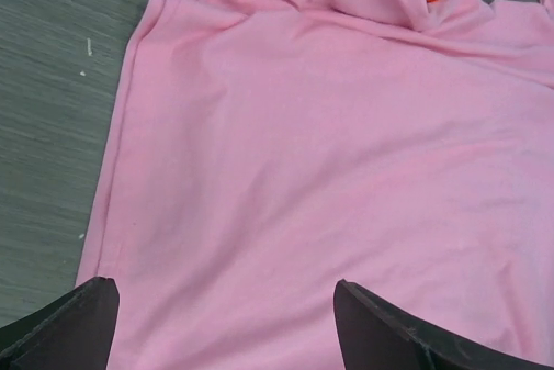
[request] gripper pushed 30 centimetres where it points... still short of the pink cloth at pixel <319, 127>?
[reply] No.
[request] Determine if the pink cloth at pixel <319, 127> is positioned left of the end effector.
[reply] No.
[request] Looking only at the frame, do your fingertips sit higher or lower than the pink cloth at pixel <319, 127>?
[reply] Lower.
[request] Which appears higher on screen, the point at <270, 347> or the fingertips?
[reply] The fingertips.
